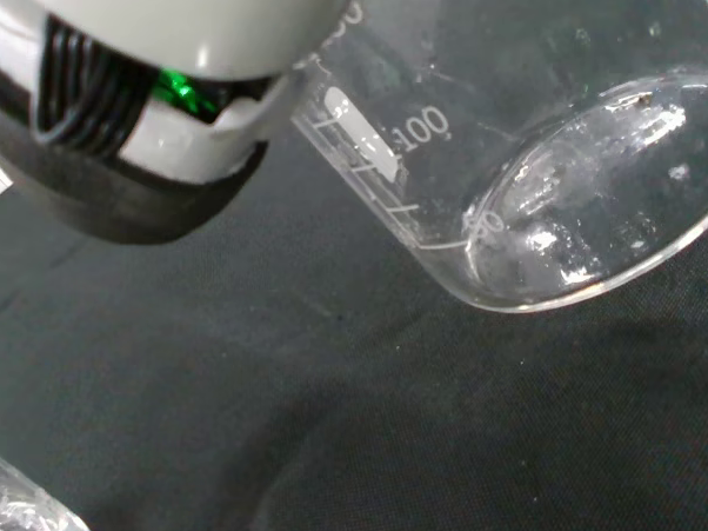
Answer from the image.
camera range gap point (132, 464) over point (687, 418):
7.6 centimetres
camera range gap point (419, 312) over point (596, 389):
4.7 centimetres
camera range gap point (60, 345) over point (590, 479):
16.3 centimetres
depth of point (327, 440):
17.0 centimetres
